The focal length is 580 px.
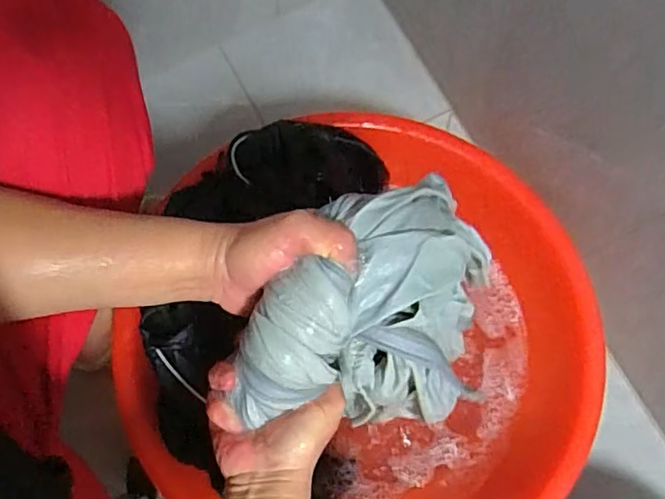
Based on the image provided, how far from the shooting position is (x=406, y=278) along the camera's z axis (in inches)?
13.86

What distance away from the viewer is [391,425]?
669mm

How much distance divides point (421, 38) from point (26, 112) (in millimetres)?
625

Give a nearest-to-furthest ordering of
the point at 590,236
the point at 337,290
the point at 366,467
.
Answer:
the point at 337,290, the point at 366,467, the point at 590,236

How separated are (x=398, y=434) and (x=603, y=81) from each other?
1.388 ft

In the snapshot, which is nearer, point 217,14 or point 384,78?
point 217,14

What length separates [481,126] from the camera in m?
0.847

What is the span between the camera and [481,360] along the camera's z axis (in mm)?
700

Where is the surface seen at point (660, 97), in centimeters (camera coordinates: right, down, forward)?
(29.2, -13.4, 60.2)

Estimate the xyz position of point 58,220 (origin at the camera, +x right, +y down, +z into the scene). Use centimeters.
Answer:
(-16.4, -1.8, 33.0)

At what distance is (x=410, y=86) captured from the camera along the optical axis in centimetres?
87.9

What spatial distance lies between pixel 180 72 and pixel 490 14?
0.394 metres

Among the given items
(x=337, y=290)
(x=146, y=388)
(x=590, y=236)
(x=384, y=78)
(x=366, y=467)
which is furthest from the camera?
(x=384, y=78)

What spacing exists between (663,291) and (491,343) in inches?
7.23

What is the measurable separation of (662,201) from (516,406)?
26.0 centimetres

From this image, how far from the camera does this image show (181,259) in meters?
0.355

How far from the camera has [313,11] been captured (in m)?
0.874

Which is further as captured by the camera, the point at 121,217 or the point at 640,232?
the point at 640,232

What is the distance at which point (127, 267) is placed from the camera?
343mm

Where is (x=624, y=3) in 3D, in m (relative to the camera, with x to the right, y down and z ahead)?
(0.257, -0.217, 0.602)

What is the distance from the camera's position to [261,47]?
84.3 centimetres

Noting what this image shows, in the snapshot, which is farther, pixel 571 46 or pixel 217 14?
pixel 217 14

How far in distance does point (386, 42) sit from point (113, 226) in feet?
2.144
